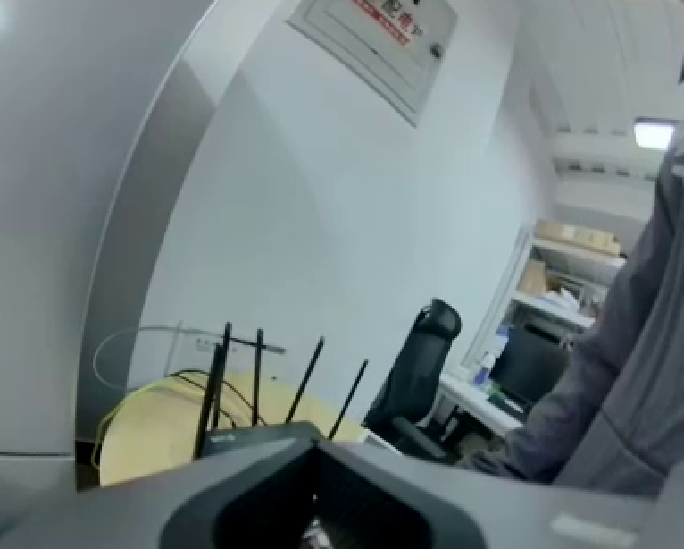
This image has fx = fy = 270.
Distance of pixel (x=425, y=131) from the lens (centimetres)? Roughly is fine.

81 cm

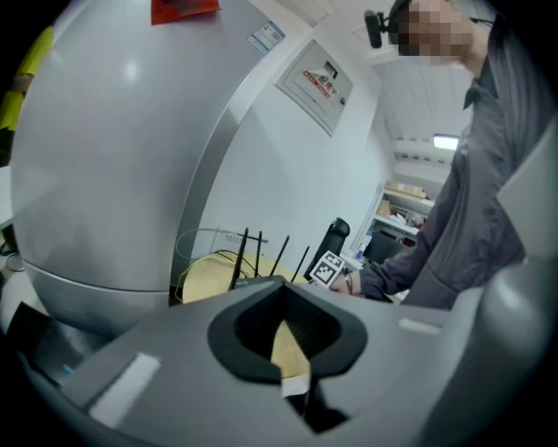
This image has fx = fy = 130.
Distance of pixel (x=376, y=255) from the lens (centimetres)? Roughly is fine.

133 cm

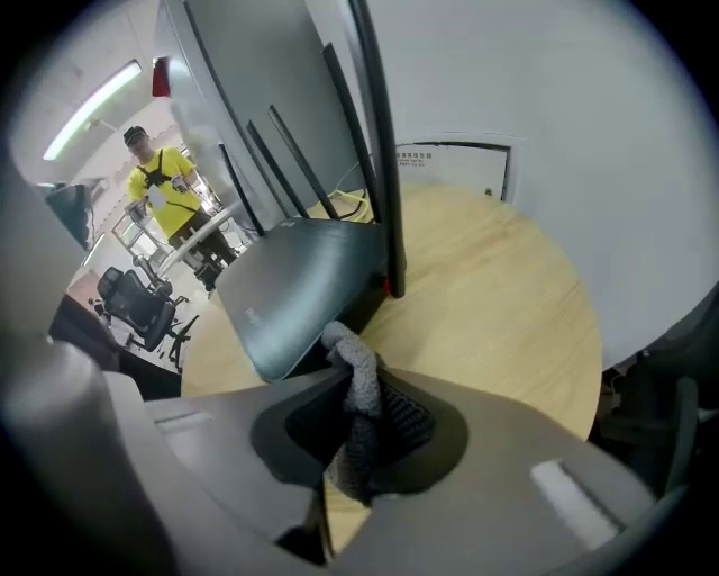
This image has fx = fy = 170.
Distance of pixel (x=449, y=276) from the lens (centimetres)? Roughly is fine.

16 cm

